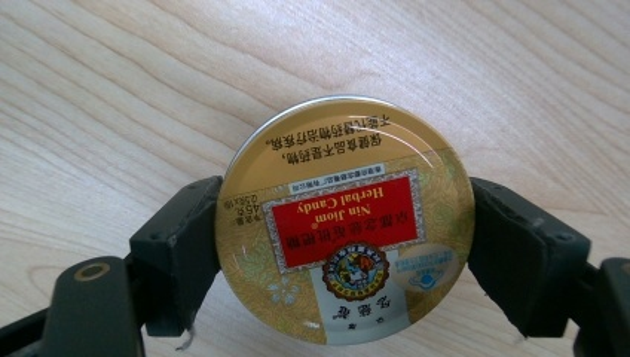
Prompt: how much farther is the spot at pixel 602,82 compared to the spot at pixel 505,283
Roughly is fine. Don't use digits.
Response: Four centimetres

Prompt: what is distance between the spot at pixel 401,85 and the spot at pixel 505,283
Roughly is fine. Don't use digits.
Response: Seven centimetres

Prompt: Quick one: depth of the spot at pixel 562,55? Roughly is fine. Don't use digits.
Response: Eleven centimetres

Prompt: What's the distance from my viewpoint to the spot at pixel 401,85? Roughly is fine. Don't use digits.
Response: Eleven centimetres

